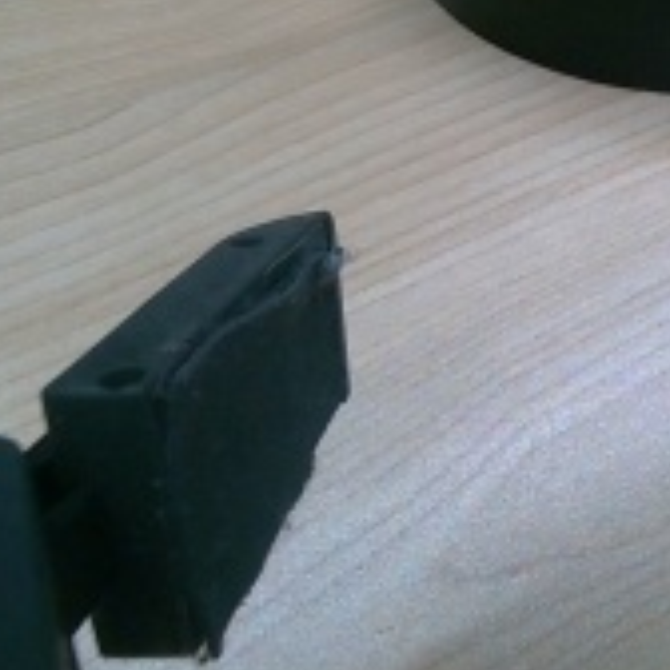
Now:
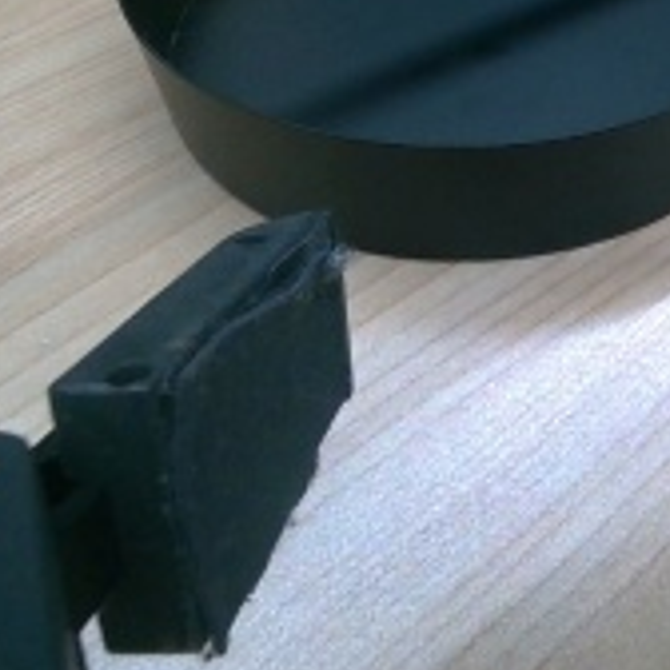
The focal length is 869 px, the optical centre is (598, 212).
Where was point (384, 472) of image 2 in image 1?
[578, 217]
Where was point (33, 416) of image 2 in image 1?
[313, 144]
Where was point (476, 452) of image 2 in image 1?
[649, 215]
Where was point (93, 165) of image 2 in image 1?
out of view
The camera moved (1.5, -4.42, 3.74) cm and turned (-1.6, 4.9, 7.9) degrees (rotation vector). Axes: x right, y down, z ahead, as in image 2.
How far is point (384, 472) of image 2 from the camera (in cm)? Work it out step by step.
Match in image 1: (578, 217)
Lens distortion: small
Corrected for the turn = (578, 217) rotated by (1.6, -4.9, -7.9) degrees = (503, 201)
Shift in y = 201 - 472 = -271 px
Pixels from centre = 201 - 212 = -11 px
Depth = (focal length * move down - pixels from centre * move ahead) / shift = (869 * (-4.42) - (-11) * 3.74) / (-271) = (-3840.98 - (-41.14)) / (-271) = -3799.84 / (-271) = 14.0 cm
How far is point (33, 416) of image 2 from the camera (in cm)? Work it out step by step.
Match in image 1: (313, 144)
Lens distortion: small
Corrected for the turn = (313, 144) rotated by (1.6, -4.9, -7.9) degrees = (219, 163)
Shift in y = 163 - 416 = -253 px
Pixels from centre = 163 - 212 = -49 px
Depth = (focal length * move down - pixels from centre * move ahead) / shift = (869 * (-4.42) - (-49) * 3.74) / (-253) = (-3840.98 - (-183.26)) / (-253) = -3657.72 / (-253) = 14.5 cm
